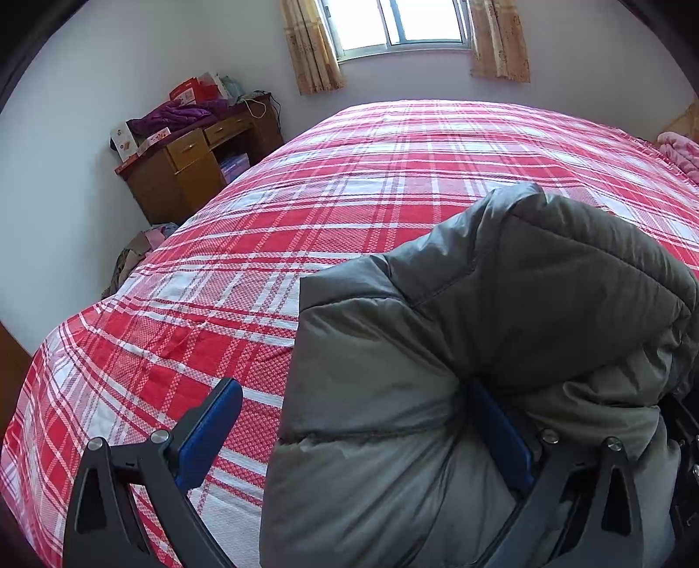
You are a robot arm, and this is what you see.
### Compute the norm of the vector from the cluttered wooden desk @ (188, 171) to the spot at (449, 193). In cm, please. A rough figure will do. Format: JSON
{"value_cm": 143}

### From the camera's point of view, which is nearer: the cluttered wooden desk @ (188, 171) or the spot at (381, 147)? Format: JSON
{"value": "spot at (381, 147)"}

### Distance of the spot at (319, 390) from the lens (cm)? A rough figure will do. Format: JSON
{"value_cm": 9}

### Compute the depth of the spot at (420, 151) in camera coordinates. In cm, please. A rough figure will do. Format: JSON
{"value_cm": 34}

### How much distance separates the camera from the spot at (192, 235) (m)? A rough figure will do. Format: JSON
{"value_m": 0.32}

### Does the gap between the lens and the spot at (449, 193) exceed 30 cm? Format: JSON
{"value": false}

